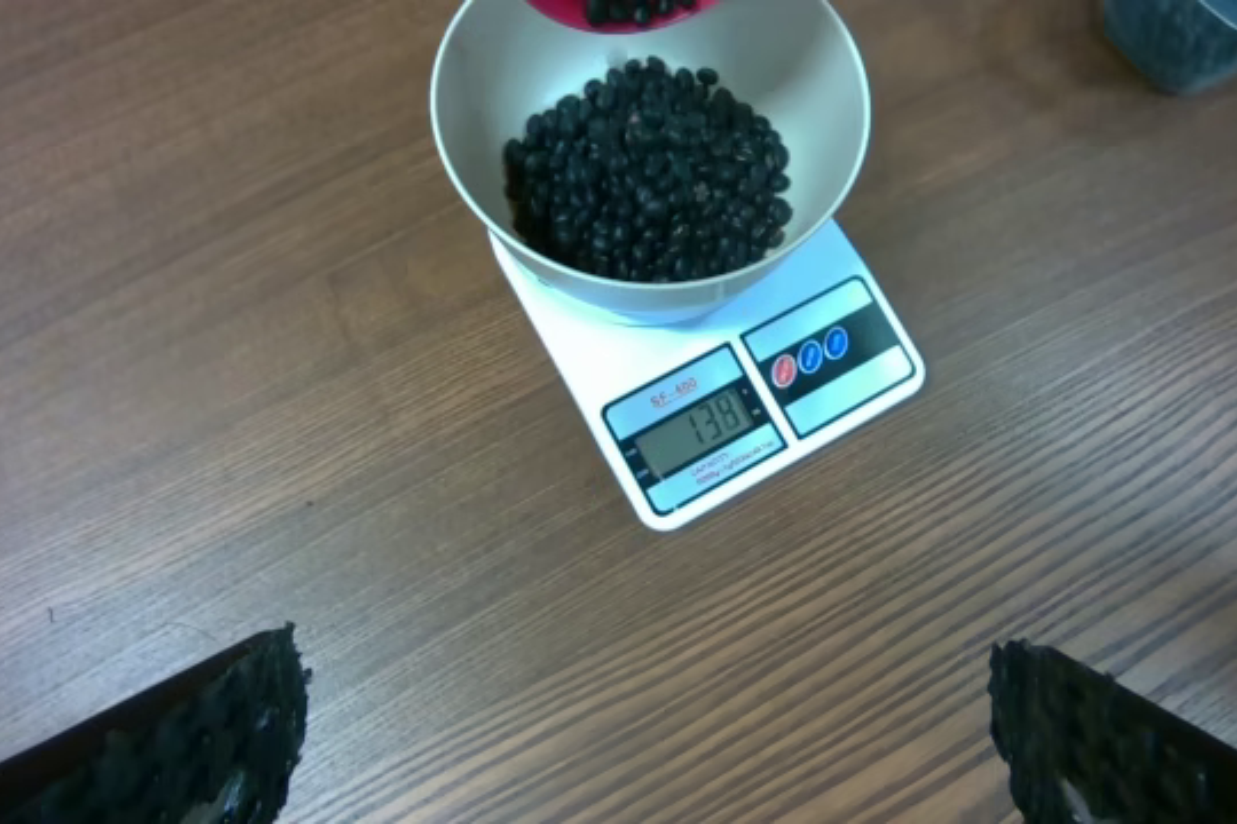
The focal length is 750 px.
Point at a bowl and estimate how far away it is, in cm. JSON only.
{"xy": [514, 60], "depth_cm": 31.7}
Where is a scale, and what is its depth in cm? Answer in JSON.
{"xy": [718, 397], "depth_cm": 33.5}
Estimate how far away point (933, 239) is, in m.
0.39
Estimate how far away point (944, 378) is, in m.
0.36
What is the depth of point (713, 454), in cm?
33.0
